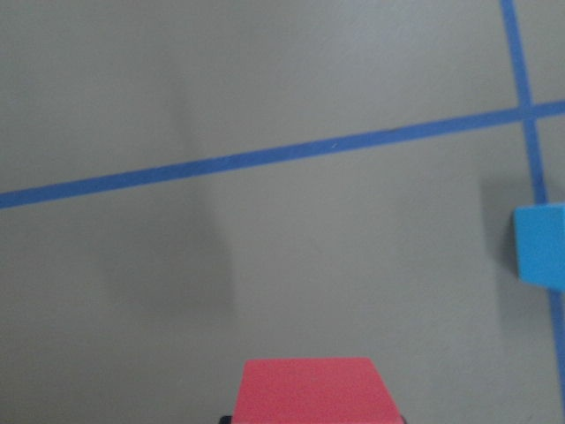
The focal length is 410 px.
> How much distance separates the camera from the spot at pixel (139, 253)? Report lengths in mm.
About 273 mm from the camera.
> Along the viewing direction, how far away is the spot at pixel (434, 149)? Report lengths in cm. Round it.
The camera is 28 cm from the spot at pixel (434, 149).
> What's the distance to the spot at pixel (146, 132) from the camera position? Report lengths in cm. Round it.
Approximately 27 cm.
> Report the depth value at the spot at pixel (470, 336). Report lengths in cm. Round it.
That's 28 cm.
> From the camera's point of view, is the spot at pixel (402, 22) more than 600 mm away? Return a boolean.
False
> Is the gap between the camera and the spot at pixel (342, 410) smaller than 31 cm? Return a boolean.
True
